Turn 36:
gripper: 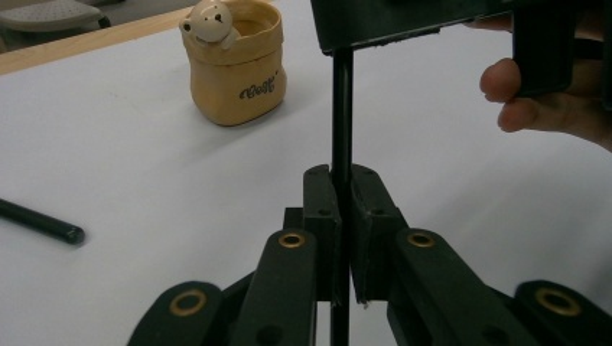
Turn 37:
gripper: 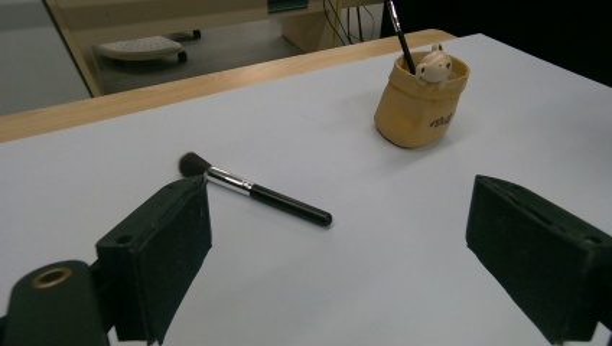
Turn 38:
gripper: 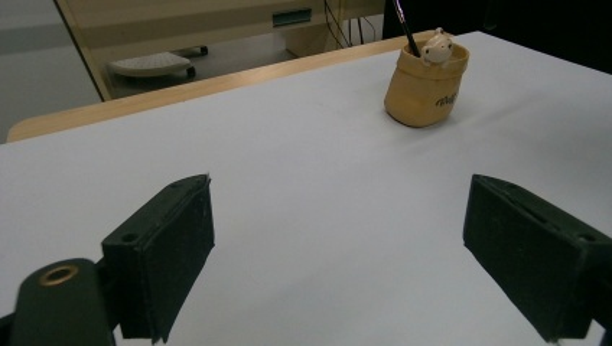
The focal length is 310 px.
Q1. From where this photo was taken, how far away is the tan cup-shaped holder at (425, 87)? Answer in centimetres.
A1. It's roughly 33.5 centimeters from the lens.

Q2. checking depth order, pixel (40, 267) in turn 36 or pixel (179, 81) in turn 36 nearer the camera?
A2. The nearer one is pixel (40, 267) in turn 36.

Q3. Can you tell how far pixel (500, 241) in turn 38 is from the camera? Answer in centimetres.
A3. Somewhere near 8.3 centimeters.

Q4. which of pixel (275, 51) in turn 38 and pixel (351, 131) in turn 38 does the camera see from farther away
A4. The more distant is pixel (275, 51) in turn 38.

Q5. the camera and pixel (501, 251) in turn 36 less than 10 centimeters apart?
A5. no

